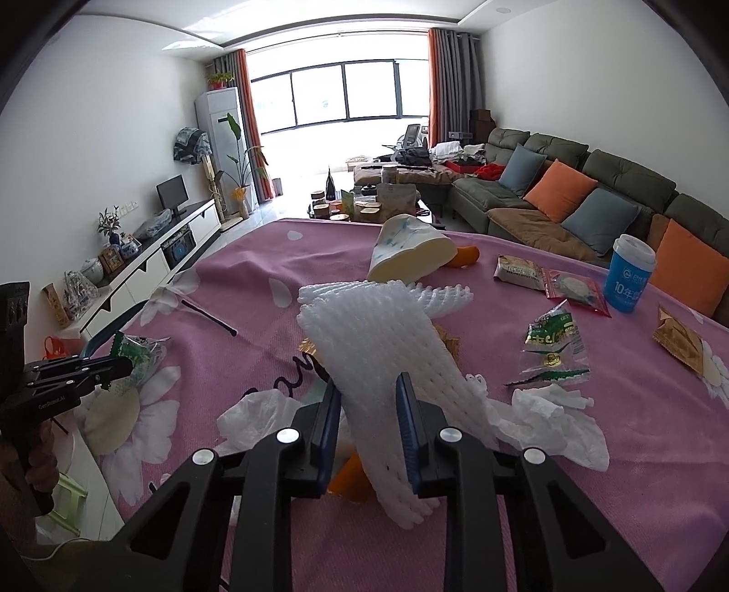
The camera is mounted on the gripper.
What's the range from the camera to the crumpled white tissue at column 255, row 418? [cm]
15.6

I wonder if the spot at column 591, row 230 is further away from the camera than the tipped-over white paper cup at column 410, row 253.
yes

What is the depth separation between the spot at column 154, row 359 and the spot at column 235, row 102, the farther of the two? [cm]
214.4

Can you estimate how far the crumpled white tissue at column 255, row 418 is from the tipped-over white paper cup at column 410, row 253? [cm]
18.5

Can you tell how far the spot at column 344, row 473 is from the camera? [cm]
12.4

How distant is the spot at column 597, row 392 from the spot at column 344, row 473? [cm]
19.2

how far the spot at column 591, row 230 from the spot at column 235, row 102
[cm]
369.9

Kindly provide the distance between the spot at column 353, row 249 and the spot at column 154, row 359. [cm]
25.8

